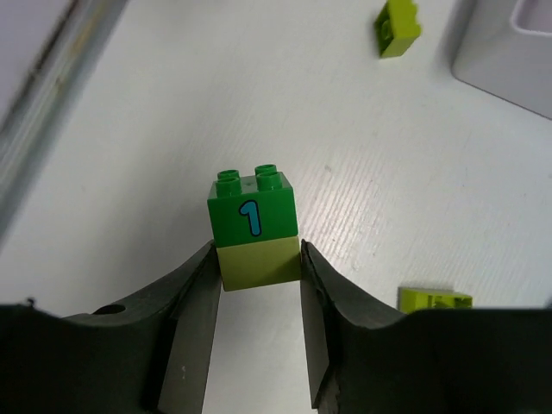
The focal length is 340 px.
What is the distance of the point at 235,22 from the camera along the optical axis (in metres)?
0.27

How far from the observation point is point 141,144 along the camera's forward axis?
0.27m

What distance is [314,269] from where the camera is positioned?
4.27 inches

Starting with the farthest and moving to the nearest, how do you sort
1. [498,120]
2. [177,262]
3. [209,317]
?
[498,120] > [177,262] > [209,317]

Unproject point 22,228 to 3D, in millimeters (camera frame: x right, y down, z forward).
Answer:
(-195, 13, 257)

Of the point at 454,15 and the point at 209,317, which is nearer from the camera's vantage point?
the point at 209,317

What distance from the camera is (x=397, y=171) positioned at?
0.28 m

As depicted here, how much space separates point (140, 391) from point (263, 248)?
0.07m

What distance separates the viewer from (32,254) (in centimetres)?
25.6

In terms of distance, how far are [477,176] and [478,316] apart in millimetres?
290

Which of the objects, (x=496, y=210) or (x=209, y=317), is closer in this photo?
(x=209, y=317)

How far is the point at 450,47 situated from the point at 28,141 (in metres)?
0.36

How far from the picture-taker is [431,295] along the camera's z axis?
250 mm

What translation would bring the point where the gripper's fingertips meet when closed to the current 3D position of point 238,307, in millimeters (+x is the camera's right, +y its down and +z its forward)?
(-23, 58, 114)

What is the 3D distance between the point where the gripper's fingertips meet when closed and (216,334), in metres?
0.14

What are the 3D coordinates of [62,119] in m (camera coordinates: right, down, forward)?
(-0.170, -0.074, 0.266)

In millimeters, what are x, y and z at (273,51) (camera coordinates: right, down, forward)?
(-2, -131, 275)

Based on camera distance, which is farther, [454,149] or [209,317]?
[454,149]

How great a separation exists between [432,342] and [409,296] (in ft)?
0.82

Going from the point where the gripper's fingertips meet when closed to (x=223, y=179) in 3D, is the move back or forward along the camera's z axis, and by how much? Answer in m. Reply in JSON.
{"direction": "back", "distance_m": 0.018}

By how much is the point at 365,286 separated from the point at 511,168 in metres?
0.16

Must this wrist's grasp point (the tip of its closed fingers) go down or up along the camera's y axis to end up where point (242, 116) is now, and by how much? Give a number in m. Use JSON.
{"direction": "up", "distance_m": 0.093}

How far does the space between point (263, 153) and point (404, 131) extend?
0.12m

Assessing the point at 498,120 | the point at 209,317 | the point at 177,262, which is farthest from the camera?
the point at 498,120

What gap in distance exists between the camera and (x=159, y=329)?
6.6 cm

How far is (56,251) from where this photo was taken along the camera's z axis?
0.845 feet

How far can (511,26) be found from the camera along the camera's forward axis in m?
0.21
